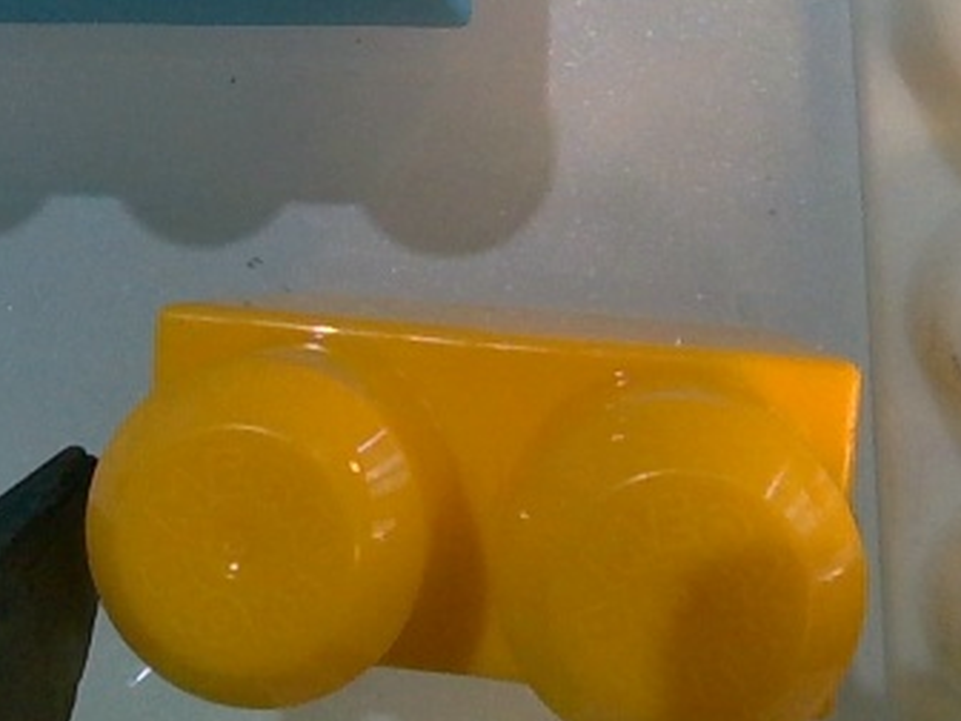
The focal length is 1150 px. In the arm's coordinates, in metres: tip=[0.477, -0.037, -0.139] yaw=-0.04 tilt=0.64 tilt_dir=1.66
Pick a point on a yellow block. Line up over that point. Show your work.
Yellow block: at (593, 516)
Going straight down, the gripper lands at: (566, 498)
Offset right in the image ≈ 0.002 m
Offset up in the image ≈ 0.001 m
Image right, in the arm's axes = (cos(yaw), sin(yaw)) = (cos(-0.04), sin(-0.04)) = (0.999, -0.040)
Image up, in the arm's axes = (-sin(yaw), cos(yaw)) = (0.040, 0.999)
Move = offset right × image right + offset up × image up = 0.002 × (0.999, -0.040) + 0.001 × (0.040, 0.999) = (0.002, 0.001) m
New position = tip + move = (0.477, -0.037) + (0.002, 0.001) = (0.479, -0.036) m
Length of the move = √(0.002² + 0.001²) = 0.002 m
Lined up before the move (within 0.02 m)? 0.002 < 0.02, so yes
